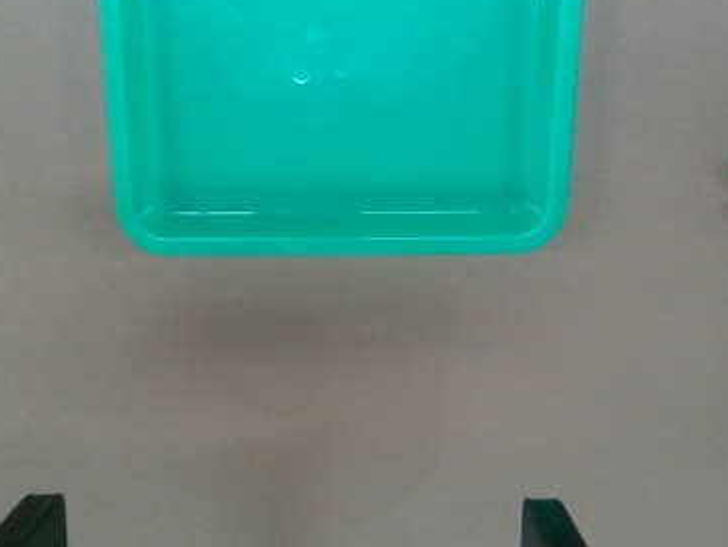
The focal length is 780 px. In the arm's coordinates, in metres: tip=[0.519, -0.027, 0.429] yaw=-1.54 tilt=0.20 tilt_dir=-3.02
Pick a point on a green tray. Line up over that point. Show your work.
Green tray: at (342, 52)
Going straight down, the gripper lands at: (320, 142)
Offset right in the image ≈ 0.017 m
Offset up in the image ≈ 0.067 m
Image right, in the arm's axes = (cos(yaw), sin(yaw)) = (cos(-1.54), sin(-1.54)) = (0.031, -1.000)
Image up, in the arm's axes = (-sin(yaw), cos(yaw)) = (1.000, 0.031)
Move = offset right × image right + offset up × image up = 0.017 × (0.031, -1.000) + 0.067 × (1.000, 0.031) = (0.068, -0.015) m
Target = tip + move = (0.519, -0.027) + (0.068, -0.015) = (0.587, -0.042) m
Distance to move = √(0.068² + (-0.015)²) = 0.070 m
Lined up before moving (within 0.02 m)? 0.070 ≥ 0.02, so no
